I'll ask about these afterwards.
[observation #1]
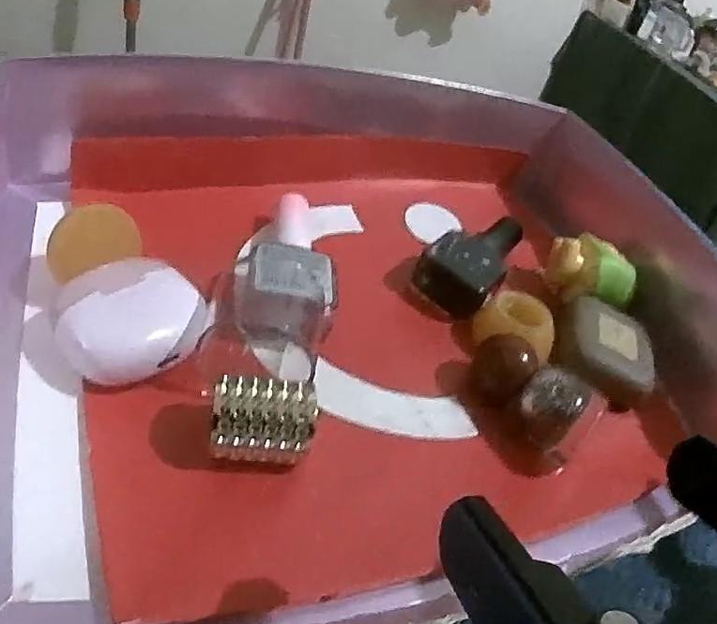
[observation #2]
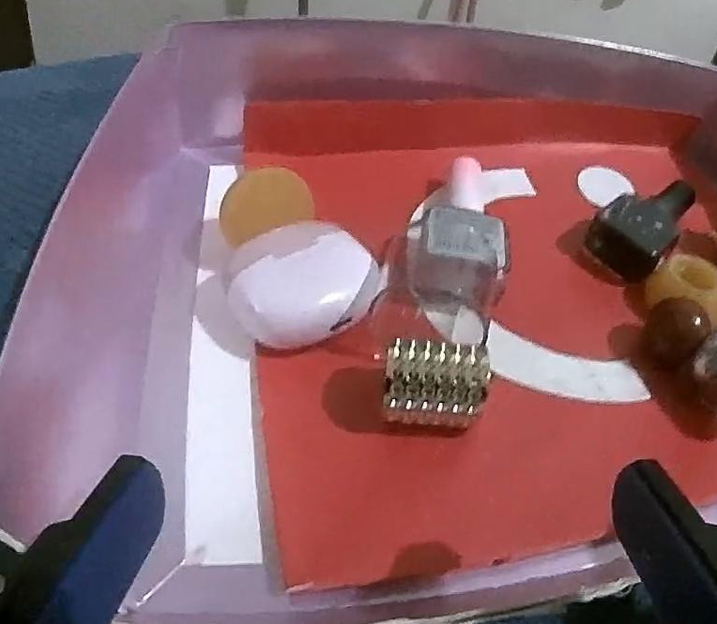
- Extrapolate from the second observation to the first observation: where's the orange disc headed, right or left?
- left
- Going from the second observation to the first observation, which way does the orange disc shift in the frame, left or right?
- left
